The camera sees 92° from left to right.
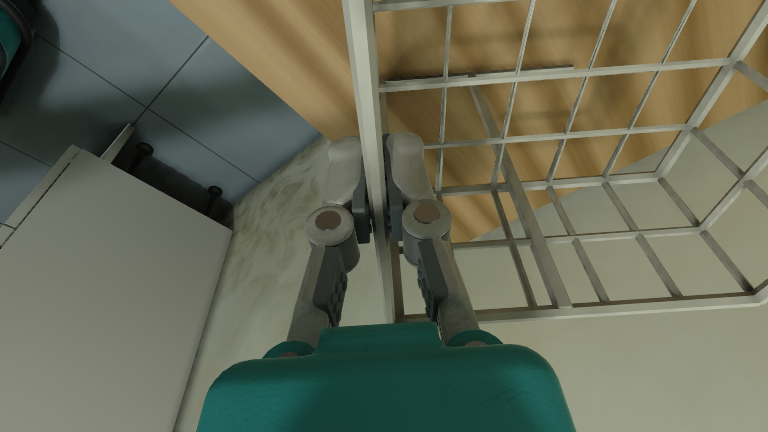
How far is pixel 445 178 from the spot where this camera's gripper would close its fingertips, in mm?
256

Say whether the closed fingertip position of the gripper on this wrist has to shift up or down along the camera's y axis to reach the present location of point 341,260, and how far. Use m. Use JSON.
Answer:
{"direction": "down", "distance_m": 0.025}

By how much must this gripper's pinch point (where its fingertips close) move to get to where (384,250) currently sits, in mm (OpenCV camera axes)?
(2, 24, -6)

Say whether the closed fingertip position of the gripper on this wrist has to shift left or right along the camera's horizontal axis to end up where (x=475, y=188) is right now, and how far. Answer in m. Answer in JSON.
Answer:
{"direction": "right", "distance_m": 0.052}

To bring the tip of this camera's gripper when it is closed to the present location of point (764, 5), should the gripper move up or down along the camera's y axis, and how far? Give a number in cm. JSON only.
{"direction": "up", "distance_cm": 6.5}

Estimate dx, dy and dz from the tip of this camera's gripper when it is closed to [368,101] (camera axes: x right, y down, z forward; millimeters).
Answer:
(-1, -10, -44)

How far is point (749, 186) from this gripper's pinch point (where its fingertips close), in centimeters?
15.3

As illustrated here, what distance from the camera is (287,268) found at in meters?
0.79

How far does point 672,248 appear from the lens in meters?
0.35

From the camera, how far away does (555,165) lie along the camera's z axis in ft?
0.63

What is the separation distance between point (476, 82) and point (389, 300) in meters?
0.10

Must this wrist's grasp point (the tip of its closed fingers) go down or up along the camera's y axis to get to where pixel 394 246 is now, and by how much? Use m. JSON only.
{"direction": "down", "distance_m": 0.028}

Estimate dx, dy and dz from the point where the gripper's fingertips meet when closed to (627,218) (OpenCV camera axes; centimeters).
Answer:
(12.2, 1.5, 6.3)

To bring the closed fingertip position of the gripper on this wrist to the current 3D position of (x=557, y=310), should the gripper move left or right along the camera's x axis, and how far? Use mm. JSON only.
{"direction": "right", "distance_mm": 73}

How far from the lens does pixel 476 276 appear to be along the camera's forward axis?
1.551 ft

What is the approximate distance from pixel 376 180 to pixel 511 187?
129 mm

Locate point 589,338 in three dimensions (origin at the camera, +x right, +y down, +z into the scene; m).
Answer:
(0.196, 0.117, 0.355)

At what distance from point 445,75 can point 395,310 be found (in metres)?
0.10

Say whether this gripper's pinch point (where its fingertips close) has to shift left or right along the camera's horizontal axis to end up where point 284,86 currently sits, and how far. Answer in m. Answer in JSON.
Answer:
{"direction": "left", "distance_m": 0.075}

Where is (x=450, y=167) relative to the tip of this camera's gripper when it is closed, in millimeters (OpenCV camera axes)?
(66, -33, 237)
